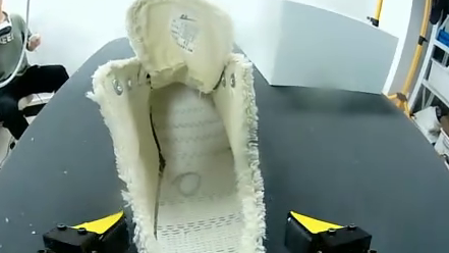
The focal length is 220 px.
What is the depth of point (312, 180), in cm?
18.3
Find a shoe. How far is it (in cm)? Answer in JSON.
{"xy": [187, 164], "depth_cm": 17.5}
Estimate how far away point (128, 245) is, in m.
0.106
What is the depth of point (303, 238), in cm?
8.3
